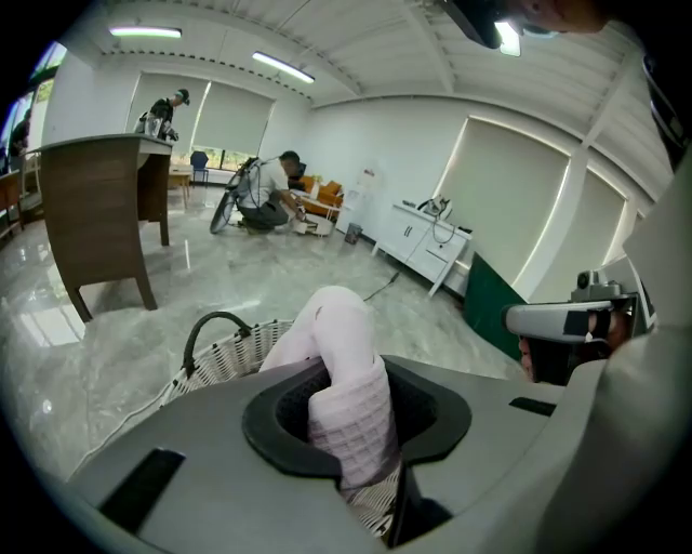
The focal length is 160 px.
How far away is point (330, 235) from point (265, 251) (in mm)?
1266

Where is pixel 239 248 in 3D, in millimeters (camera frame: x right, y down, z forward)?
(-999, -246, 1252)

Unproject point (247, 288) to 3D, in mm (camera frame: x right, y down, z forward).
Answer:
(-666, 75, 916)

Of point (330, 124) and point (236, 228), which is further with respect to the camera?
point (330, 124)

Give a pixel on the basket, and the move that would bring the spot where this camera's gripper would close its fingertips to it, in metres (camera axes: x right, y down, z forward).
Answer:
[229,358], offset (-0.246, 0.105, 0.141)

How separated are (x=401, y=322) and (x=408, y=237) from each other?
117.8cm

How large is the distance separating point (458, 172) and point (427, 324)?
7.181ft

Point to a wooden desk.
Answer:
(103, 207)

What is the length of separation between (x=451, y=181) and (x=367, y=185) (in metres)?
1.330

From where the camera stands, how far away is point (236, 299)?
0.813 m

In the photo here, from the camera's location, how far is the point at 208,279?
2.715 ft

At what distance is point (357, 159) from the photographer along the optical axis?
2.851m

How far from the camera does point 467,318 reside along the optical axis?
155.9cm

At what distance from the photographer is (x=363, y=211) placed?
2.841m

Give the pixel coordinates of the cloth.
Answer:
(337,326)

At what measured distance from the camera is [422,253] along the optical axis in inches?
73.76

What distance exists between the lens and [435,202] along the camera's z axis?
1.690 meters

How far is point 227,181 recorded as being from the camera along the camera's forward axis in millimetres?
3274

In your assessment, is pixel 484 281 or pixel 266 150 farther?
pixel 266 150
